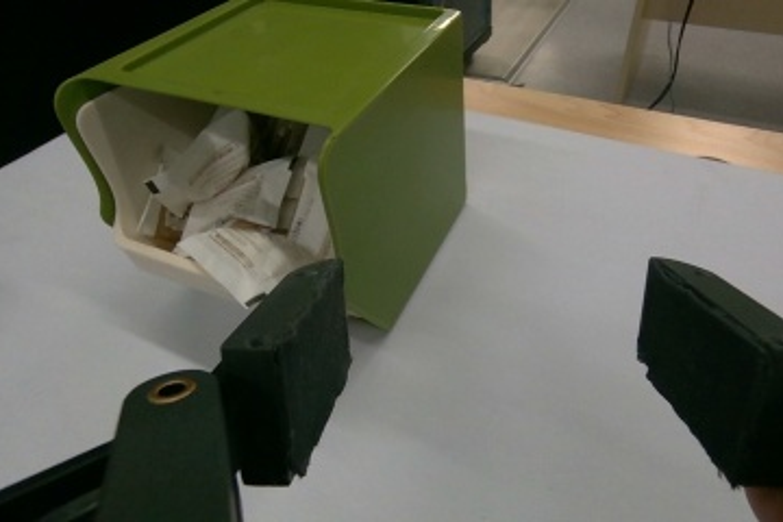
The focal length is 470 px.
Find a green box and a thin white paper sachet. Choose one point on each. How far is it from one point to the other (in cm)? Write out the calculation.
Green box: at (346, 66), depth: about 21.0 cm
Thin white paper sachet: at (190, 179), depth: about 22.6 cm
Gap in the image plane: about 9.2 cm
Depth gap = 22.6 - 21.0 = 1.6 cm
Total distance = sqrt(gap in the image plane^2 + depth gap^2) = sqrt(9.2^2 + 1.6^2) = 9.3 cm
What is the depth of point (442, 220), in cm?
29.9
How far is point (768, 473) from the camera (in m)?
0.072
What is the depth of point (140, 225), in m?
0.234
